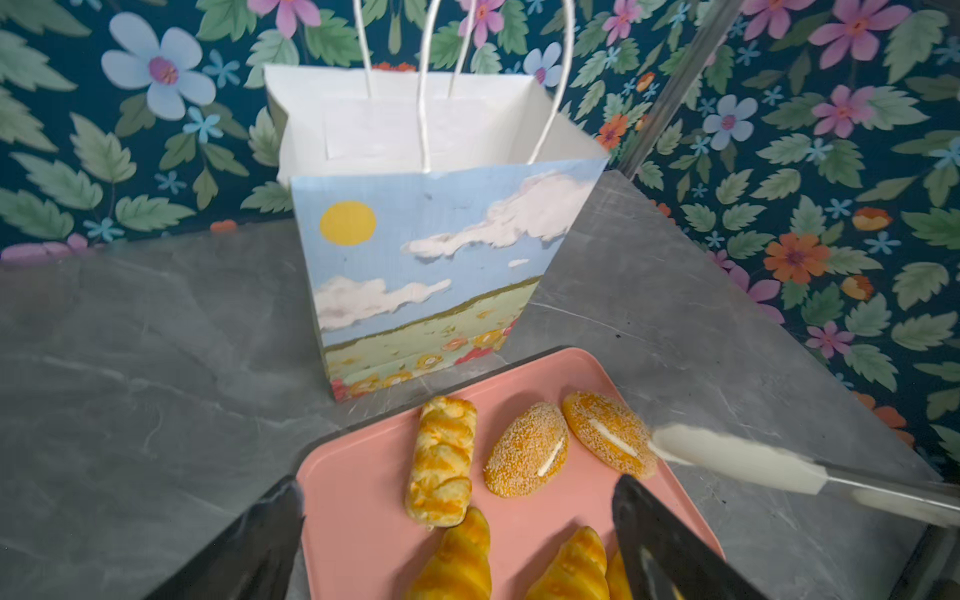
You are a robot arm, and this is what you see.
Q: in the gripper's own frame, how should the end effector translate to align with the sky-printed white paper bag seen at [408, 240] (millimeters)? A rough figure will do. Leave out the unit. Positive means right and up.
[-31, 25]
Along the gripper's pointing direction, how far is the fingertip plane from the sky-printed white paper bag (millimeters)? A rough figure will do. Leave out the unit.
147
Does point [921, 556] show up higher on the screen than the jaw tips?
no
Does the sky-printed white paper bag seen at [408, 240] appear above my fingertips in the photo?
yes
